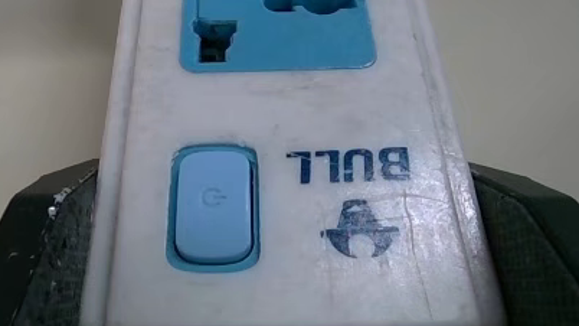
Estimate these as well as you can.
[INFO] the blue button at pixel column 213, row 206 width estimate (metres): 0.011
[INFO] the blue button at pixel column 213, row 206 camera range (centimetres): 8.1
